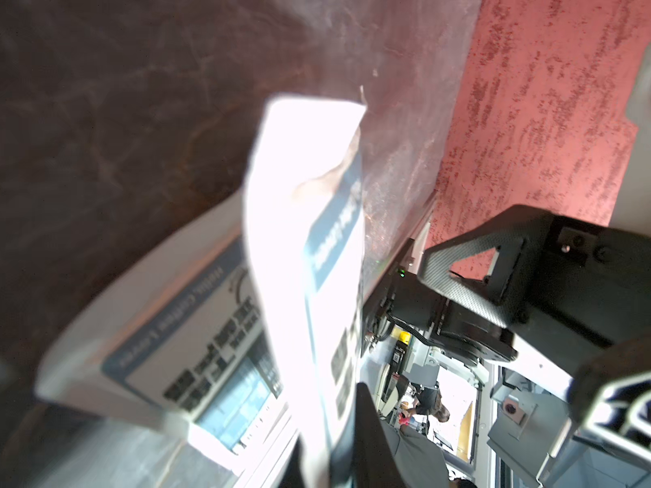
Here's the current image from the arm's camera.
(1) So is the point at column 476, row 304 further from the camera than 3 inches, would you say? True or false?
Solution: True.
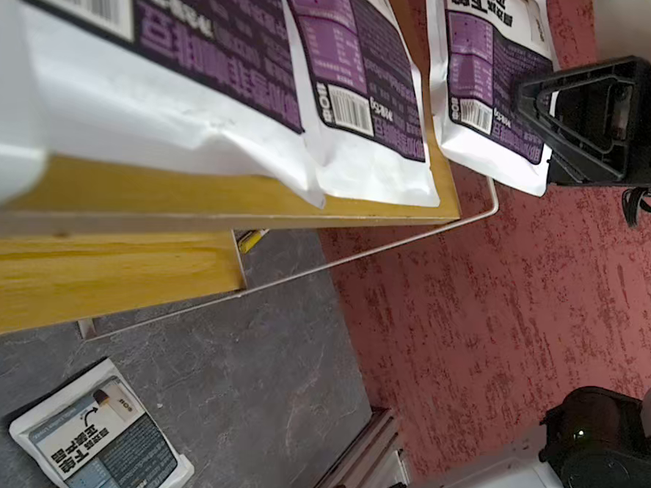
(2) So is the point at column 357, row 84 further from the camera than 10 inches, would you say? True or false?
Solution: False.
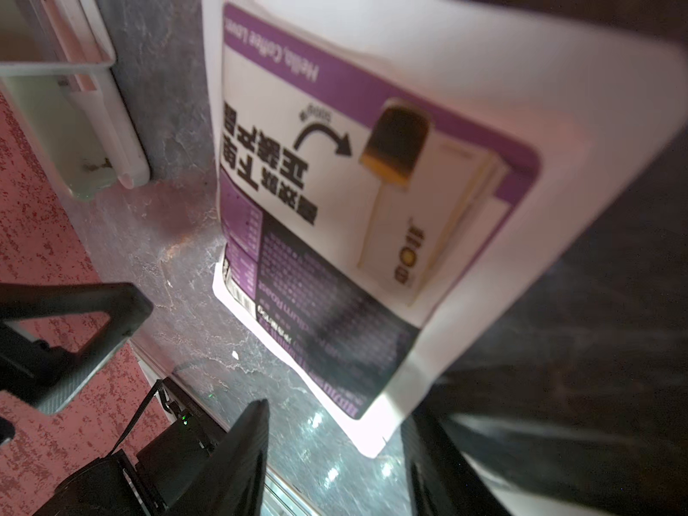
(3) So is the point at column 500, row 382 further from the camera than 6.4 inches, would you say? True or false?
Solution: False.
